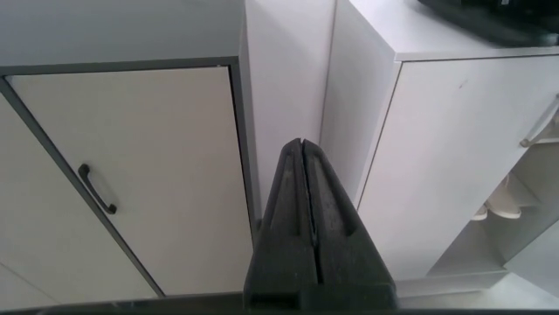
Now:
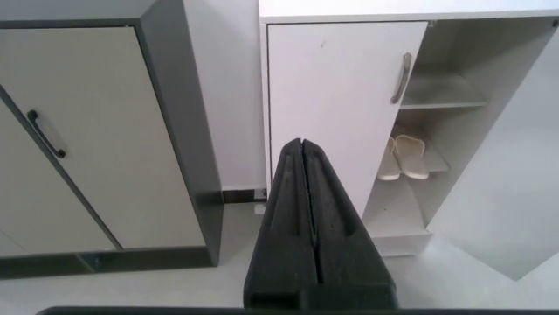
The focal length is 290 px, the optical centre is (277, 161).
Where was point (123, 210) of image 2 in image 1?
[174, 262]
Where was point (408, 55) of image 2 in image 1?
out of view
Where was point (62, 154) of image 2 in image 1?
[113, 210]
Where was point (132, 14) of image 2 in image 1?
[228, 52]
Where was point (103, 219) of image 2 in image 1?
[149, 270]
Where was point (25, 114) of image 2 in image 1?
[76, 169]
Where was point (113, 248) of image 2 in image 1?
[155, 295]
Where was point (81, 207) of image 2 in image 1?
[126, 260]
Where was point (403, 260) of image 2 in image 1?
[468, 295]
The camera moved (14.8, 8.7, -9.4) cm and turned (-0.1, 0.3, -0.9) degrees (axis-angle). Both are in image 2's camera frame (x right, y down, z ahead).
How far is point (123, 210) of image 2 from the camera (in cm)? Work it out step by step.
Match in image 1: (174, 262)
Lens distortion: small
Without the rotation = (174, 262) rotated by (0.1, -0.3, 0.9) degrees = (171, 260)
Shift in y = 260 - 210 = 50 px
Pixels from centre = 260 - 161 = 99 px
Depth = (focal length * move down - pixels from centre * move ahead) / shift = (290 * 8.7 - 99 * (-9.4)) / 50 = (2523 - (-930.6)) / 50 = 3453.6 / 50 = 69.1 cm
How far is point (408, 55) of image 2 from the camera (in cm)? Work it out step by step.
Match in image 1: out of view, so can't triangulate
Depth by eye: about 45.0 cm
